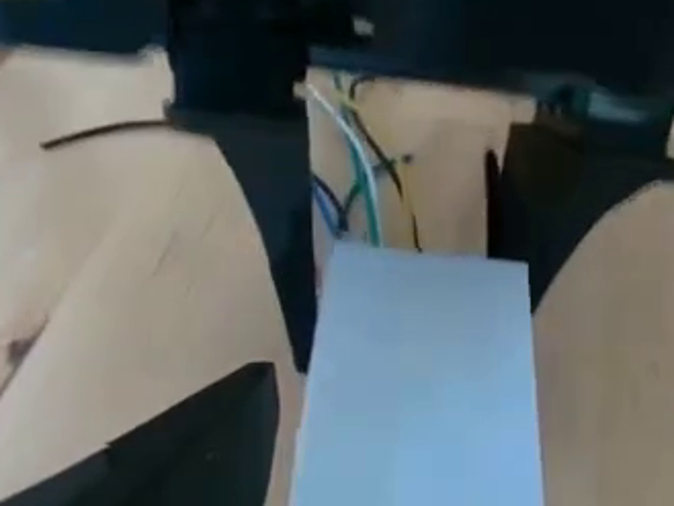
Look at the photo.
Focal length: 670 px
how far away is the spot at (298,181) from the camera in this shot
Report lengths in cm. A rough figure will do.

14 cm

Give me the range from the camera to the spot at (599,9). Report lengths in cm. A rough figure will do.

8 cm

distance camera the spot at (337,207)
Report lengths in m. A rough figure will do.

0.25 m

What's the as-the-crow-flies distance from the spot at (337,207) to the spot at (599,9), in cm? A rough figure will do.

17 cm

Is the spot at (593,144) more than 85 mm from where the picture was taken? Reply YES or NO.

YES

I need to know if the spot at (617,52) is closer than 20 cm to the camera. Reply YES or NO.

YES

